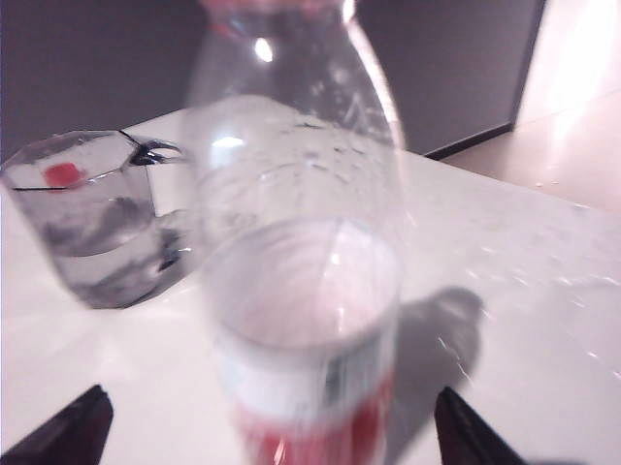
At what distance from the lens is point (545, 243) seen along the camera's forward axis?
361 millimetres

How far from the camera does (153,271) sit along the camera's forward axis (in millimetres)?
319

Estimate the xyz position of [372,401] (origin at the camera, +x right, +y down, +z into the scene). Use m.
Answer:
(0.020, 0.061, 0.158)

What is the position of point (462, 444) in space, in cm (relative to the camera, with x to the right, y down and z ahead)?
(3.0, 4.3, 9.0)

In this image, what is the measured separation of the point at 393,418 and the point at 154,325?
6.62 inches

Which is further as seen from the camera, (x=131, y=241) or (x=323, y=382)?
(x=131, y=241)

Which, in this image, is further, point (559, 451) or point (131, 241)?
point (131, 241)

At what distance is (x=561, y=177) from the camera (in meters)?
1.970

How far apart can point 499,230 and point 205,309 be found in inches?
9.83

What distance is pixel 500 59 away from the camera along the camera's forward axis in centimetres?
191.5

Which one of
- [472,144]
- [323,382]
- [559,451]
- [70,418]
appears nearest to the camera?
[70,418]

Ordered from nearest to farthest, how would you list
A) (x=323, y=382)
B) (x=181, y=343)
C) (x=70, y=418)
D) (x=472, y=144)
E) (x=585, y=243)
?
(x=70, y=418) → (x=323, y=382) → (x=181, y=343) → (x=585, y=243) → (x=472, y=144)

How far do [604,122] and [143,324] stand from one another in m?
2.769

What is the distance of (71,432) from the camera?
8.7 cm

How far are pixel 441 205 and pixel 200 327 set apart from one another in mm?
241

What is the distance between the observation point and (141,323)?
0.998ft

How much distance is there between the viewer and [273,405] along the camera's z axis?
142 millimetres

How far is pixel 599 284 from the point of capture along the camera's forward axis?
32.2cm

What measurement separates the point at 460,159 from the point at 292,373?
2137 millimetres

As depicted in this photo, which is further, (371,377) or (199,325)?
(199,325)

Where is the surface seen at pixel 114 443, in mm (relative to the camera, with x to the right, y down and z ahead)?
(-107, 113, 236)

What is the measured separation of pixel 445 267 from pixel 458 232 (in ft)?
0.165

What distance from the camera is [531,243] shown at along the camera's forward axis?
362 mm
